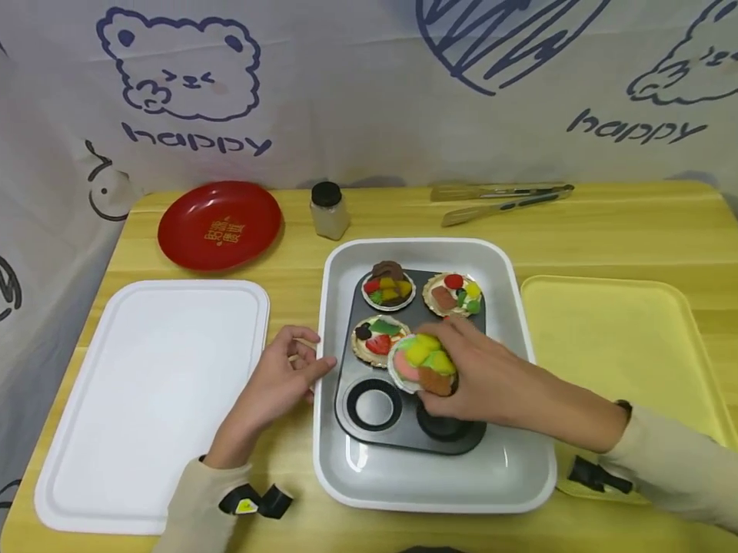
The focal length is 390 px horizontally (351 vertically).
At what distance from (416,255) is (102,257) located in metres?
0.520

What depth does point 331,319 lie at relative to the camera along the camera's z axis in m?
0.544

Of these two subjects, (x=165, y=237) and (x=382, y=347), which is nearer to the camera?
(x=382, y=347)

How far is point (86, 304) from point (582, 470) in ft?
2.346

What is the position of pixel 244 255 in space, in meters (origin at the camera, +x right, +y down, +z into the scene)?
(-0.204, -0.038, 0.624)

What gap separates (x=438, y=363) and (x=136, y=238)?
1.821ft

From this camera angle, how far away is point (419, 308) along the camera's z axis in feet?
1.726

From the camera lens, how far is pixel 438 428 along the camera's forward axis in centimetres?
49.0

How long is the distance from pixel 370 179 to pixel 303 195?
0.408ft

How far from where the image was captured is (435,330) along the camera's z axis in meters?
0.380

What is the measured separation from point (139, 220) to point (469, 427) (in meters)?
0.638

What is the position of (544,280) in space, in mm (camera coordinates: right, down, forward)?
(256, 7, 580)

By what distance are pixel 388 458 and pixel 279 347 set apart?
194mm

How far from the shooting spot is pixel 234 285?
572mm

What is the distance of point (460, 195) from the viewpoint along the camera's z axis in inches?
25.34

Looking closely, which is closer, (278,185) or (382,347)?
(382,347)

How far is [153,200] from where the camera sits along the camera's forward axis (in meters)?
0.681

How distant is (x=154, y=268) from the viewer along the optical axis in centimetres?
59.9

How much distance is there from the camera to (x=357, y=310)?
0.539 m

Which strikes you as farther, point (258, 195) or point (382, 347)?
point (258, 195)

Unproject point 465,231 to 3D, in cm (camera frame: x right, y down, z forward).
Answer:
(15.2, -7.9, 62.3)
